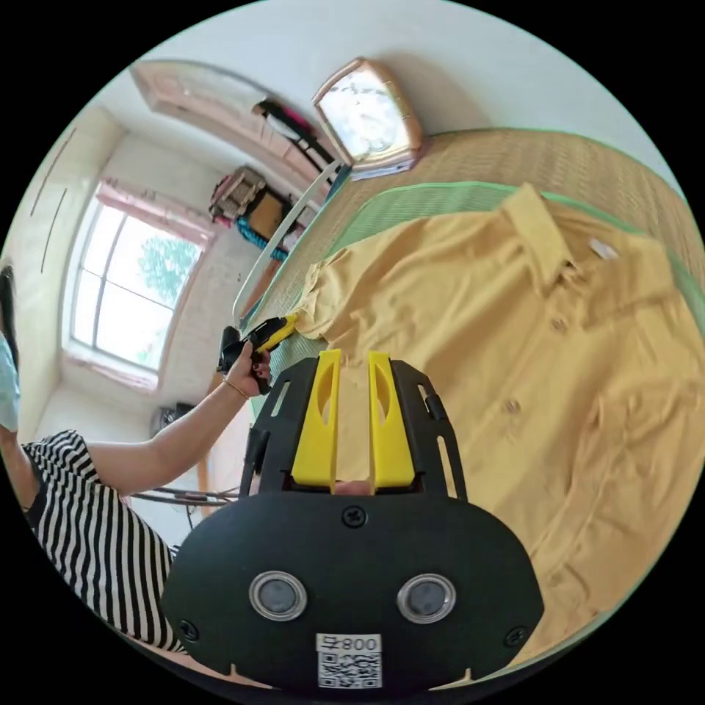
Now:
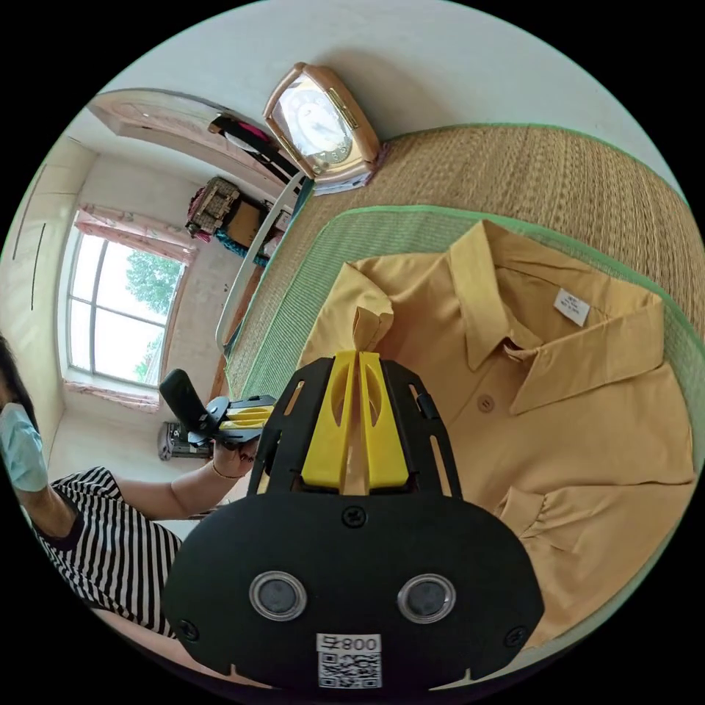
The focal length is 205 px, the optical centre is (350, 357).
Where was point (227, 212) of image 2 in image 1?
[251, 200]
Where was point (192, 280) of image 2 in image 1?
[206, 266]
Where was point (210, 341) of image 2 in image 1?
[217, 327]
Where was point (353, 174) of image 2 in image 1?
[396, 160]
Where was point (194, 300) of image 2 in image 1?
[205, 287]
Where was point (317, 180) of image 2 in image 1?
[356, 167]
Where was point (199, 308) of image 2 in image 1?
[209, 296]
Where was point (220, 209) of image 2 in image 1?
[245, 197]
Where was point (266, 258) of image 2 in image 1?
[283, 250]
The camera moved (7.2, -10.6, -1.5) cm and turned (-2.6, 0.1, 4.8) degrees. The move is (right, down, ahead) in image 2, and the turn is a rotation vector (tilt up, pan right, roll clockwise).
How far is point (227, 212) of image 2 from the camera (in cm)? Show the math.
Same point in image 1: (251, 200)
Lens distortion: too large to triangulate
Estimated depth ~ 125.5 cm
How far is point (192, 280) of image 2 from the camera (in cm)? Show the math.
Same point in image 1: (206, 266)
Lens distortion: too large to triangulate
Estimated depth ~ 188.5 cm
